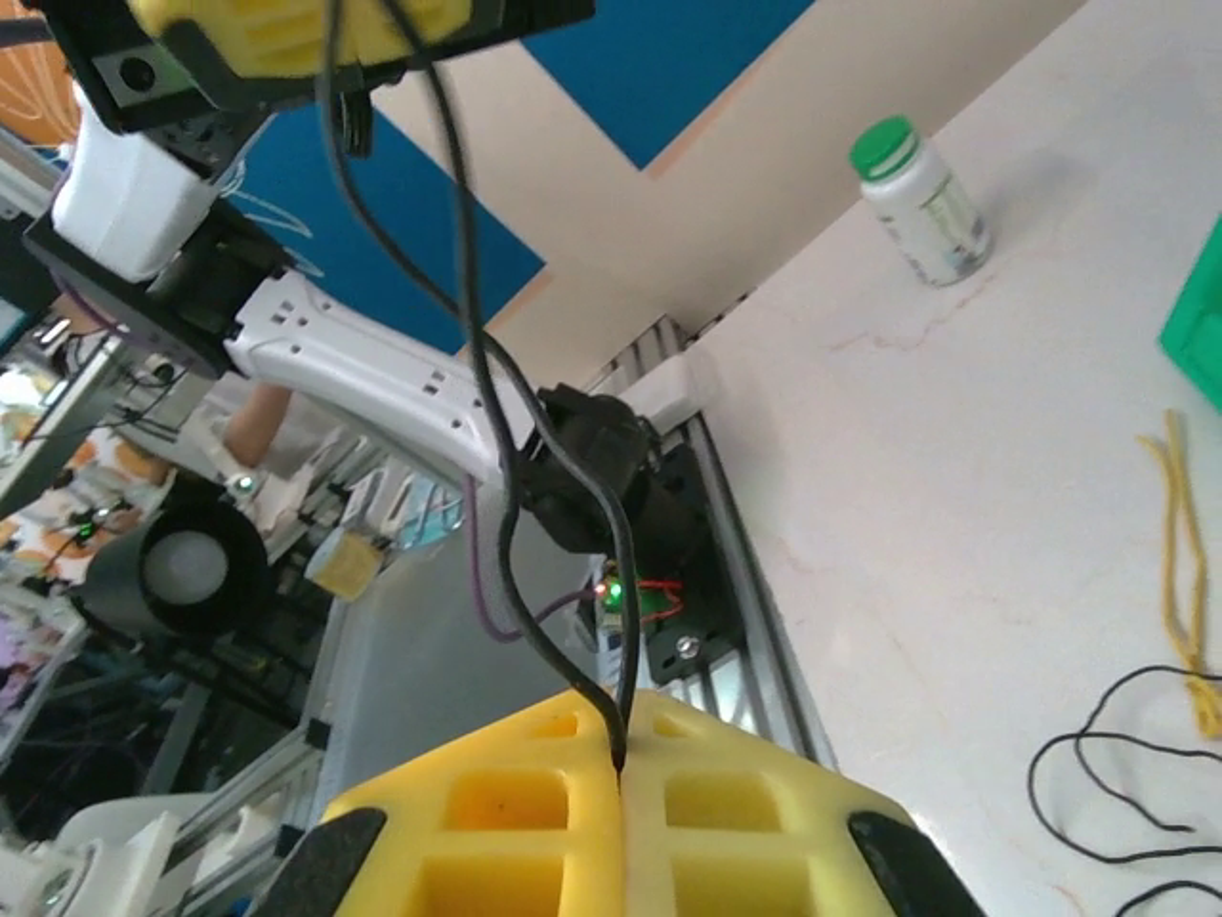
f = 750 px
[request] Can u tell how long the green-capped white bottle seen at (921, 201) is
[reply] 113 millimetres.
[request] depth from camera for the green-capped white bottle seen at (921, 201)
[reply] 451 millimetres.
